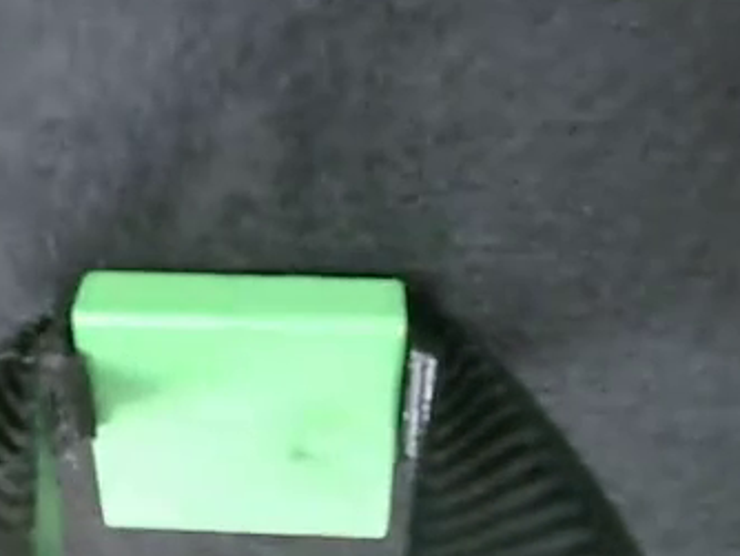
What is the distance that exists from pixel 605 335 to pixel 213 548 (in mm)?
64

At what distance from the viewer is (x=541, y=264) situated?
0.374ft

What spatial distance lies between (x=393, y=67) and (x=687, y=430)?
0.211 feet

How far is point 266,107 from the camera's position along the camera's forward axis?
100mm

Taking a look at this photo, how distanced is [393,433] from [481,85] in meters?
0.042

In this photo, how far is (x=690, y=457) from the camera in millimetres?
136

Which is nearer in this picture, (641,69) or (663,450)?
(641,69)

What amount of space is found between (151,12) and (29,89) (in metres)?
0.015

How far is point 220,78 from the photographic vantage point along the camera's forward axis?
9.8 cm

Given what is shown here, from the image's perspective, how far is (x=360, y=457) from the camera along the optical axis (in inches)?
4.71

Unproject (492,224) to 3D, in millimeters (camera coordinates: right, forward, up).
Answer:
(13, 110, 6)

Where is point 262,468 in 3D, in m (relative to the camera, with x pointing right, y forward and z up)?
(-0.013, 0.121, -0.023)

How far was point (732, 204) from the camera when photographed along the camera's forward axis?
110 millimetres

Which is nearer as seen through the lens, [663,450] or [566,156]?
[566,156]

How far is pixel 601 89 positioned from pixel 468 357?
3.3cm

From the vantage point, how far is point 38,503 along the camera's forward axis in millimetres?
93

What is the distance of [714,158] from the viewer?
0.106m

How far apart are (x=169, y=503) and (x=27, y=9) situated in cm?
6.4

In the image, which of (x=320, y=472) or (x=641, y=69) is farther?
(x=320, y=472)

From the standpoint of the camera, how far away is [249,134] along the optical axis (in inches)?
4.01

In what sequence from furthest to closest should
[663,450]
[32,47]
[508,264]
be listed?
1. [663,450]
2. [508,264]
3. [32,47]

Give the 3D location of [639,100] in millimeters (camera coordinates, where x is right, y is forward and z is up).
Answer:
(26, 101, 18)

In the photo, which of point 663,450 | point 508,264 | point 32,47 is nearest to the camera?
point 32,47
